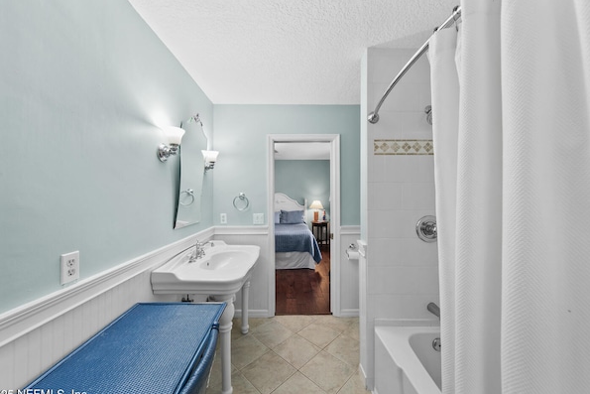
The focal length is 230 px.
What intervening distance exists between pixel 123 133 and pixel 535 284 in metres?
1.63

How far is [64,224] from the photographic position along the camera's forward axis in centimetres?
86

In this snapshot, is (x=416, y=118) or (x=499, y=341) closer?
(x=499, y=341)

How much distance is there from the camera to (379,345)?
1462 millimetres

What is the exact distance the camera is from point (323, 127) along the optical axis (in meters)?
2.56

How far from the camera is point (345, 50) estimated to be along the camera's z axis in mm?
1686

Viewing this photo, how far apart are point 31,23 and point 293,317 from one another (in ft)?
8.88

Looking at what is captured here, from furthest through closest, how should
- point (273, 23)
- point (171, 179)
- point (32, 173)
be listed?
point (171, 179) → point (273, 23) → point (32, 173)

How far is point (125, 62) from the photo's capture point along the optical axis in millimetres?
1213

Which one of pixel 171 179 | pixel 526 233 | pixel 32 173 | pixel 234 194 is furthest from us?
pixel 234 194

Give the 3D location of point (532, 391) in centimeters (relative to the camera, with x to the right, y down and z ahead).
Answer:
(46, 38, 44)

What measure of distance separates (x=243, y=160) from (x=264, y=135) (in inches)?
14.1

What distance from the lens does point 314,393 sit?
5.01 ft

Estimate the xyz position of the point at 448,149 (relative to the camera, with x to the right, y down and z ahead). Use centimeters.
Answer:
(50, -15, 75)

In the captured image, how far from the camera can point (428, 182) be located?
61.9 inches

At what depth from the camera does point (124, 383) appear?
0.68 metres

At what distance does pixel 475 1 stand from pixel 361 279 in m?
1.60

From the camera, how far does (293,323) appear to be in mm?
2368

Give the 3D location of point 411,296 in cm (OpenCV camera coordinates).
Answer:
(80, 68, 156)

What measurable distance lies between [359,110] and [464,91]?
212cm

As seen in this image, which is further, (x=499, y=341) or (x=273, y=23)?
(x=273, y=23)

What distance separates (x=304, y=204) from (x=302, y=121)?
13.2ft

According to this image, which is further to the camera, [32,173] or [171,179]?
[171,179]
